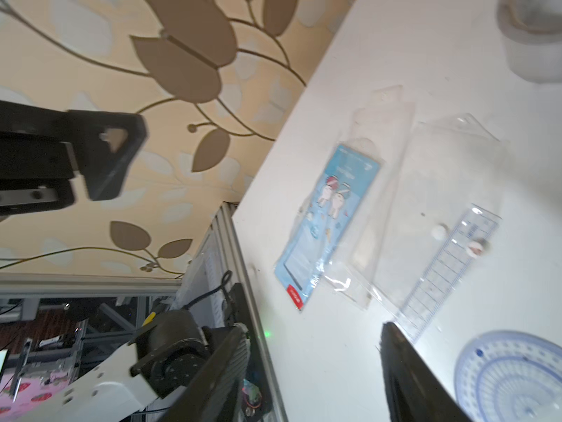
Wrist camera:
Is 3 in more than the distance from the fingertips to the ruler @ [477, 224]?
no
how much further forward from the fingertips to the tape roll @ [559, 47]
13.6 cm forward.
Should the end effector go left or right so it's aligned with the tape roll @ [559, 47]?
Right, no doubt.
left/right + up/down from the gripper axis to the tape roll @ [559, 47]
Move the gripper 17.8 cm right and 10.8 cm up.
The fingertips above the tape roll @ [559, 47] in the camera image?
No.
